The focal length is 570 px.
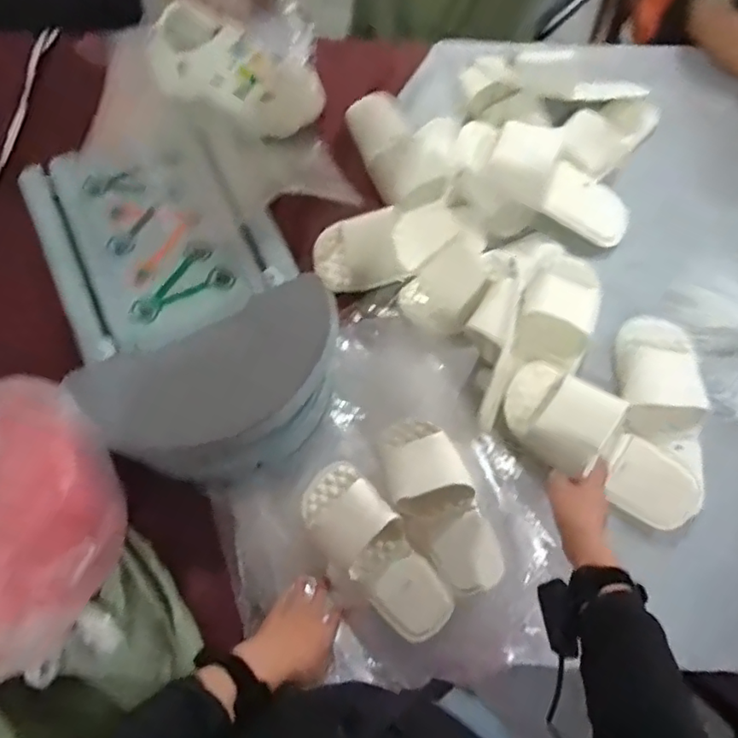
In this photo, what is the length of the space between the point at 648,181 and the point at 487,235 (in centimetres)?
36.9

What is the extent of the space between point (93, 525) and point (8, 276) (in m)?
0.457

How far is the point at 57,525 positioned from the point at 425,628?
40.4cm

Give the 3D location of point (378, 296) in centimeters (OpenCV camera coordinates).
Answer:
(1.5, -9.7, 79.2)

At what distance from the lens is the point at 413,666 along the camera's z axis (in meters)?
0.639

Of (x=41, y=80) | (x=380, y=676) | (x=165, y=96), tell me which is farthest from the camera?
(x=41, y=80)

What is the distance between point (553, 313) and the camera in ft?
2.485

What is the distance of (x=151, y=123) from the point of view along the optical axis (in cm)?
86.4

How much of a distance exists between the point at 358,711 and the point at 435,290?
0.550 m

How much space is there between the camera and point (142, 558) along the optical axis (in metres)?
0.665

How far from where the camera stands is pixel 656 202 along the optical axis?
98.1 cm

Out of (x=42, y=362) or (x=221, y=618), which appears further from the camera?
(x=42, y=362)

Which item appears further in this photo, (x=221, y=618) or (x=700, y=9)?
(x=700, y=9)

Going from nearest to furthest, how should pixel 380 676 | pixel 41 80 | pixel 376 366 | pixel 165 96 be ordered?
pixel 380 676 < pixel 376 366 < pixel 165 96 < pixel 41 80

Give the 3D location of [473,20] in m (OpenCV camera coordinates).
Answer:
(0.214, -0.693, 1.193)

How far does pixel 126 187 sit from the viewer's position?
81.2cm

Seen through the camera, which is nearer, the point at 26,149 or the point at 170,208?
the point at 170,208

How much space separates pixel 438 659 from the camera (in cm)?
63.7

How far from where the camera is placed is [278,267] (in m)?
0.742

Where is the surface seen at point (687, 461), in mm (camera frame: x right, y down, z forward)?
(406, 119, 694)

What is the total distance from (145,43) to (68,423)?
1.977 ft

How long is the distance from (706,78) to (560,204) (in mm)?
359

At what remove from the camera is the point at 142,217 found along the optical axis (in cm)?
80.3
